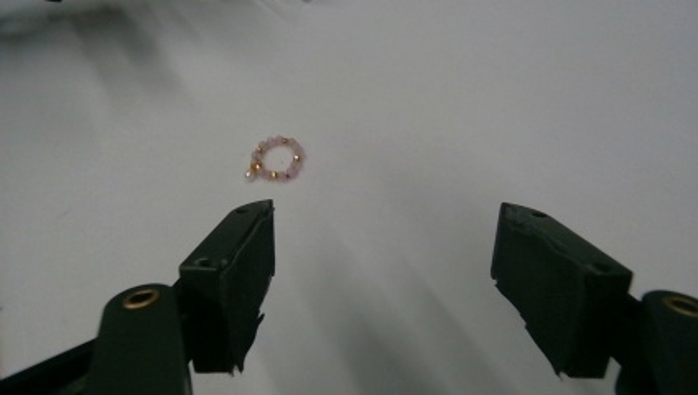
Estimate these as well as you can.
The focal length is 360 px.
A string stretched from the surface at <252, 204> to the surface at <440, 297> would measure 3.1 inches.
For the surface at <252, 204> versus the surface at <479, 280>, the deeper object is the surface at <479, 280>.
In the depth comparison of the surface at <652, 94> and the surface at <389, 320>, the closer one is the surface at <389, 320>.
